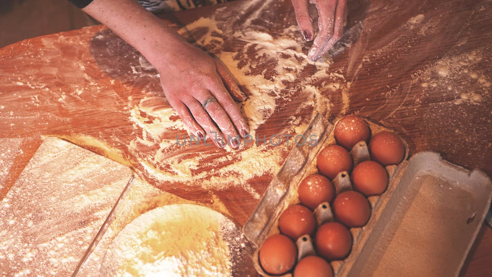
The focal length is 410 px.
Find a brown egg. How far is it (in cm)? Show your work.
Pixel: (277, 254)
Opposite edges: (270, 273), (285, 235)
Apparent size = sqrt((285 - 270)**2 + (273 - 235)**2) = 41 px
Actual size ~ 4.6 cm
Depth = focal length * actual size / apparent size = 410 * 4.6 / 41 = 46.0 cm
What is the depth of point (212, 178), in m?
0.591
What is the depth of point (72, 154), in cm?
62.8
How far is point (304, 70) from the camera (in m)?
0.669
